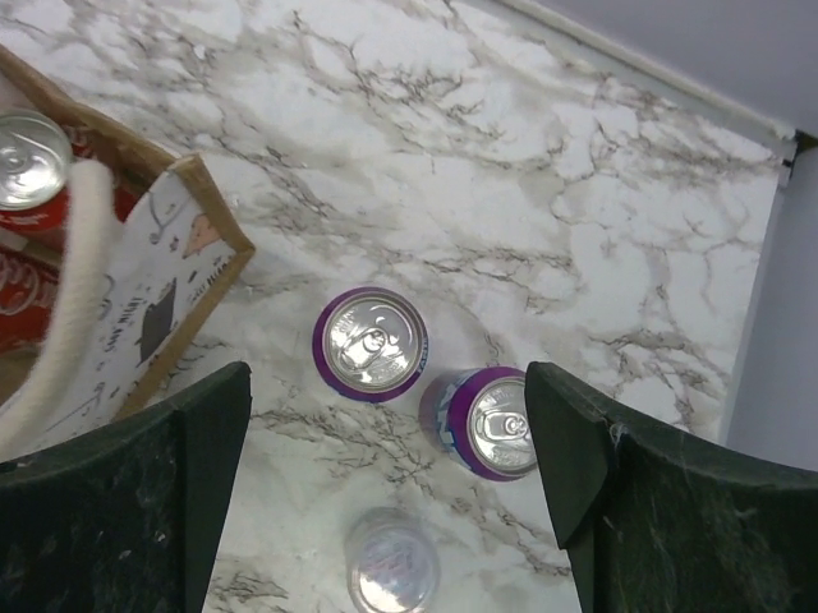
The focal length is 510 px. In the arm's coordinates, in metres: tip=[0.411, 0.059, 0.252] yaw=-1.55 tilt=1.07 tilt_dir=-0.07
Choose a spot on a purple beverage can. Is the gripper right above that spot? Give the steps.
Purple beverage can: at (371, 339)
Spot straight below the gripper: (357, 384)
Gap right in the image ~ 0.006 m
Gap up in the image ~ 0.024 m
Image right, in the arm's axes = (cos(yaw), sin(yaw)) = (cos(-1.55), sin(-1.55)) = (0.021, -1.000)
Image up, in the arm's axes = (-sin(yaw), cos(yaw)) = (1.000, 0.021)
Move = gap right * image right + gap up * image up = 0.006 * (0.021, -1.000) + 0.024 * (1.000, 0.021) = (0.024, -0.005) m
Goal = tip + move = (0.411, 0.059) + (0.024, -0.005) = (0.435, 0.054) m
Distance to move = sqrt(0.024**2 + (-0.005)**2) = 0.025 m
Lined up (within 0.02 m)? 0.025 >= 0.02, so no
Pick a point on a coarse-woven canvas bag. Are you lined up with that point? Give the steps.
Coarse-woven canvas bag: at (180, 249)
Spot straight below the gripper: (357, 384)
Gap right in the image ~ -0.097 m
Gap up in the image ~ 0.074 m
Image right, in the arm's axes = (cos(yaw), sin(yaw)) = (cos(-1.55), sin(-1.55)) = (0.021, -1.000)
Image up, in the arm's axes = (-sin(yaw), cos(yaw)) = (1.000, 0.021)
Move = gap right * image right + gap up * image up = -0.097 * (0.021, -1.000) + 0.074 * (1.000, 0.021) = (0.072, 0.099) m
Goal = tip + move = (0.411, 0.059) + (0.072, 0.099) = (0.483, 0.158) m
Distance to move = sqrt(0.072**2 + 0.099**2) = 0.122 m
Lined up (within 0.02 m)? 0.122 >= 0.02, so no
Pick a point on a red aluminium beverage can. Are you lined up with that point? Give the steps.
Red aluminium beverage can: at (27, 280)
Spot straight below the gripper: (357, 384)
Gap right in the image ~ -0.185 m
Gap up in the image ~ 0.060 m
Image right, in the arm's axes = (cos(yaw), sin(yaw)) = (cos(-1.55), sin(-1.55)) = (0.021, -1.000)
Image up, in the arm's axes = (-sin(yaw), cos(yaw)) = (1.000, 0.021)
Move = gap right * image right + gap up * image up = -0.185 * (0.021, -1.000) + 0.060 * (1.000, 0.021) = (0.056, 0.186) m
Goal = tip + move = (0.411, 0.059) + (0.056, 0.186) = (0.467, 0.245) m
Distance to move = sqrt(0.056**2 + 0.186**2) = 0.194 m
Lined up (within 0.02 m)? 0.194 >= 0.02, so no
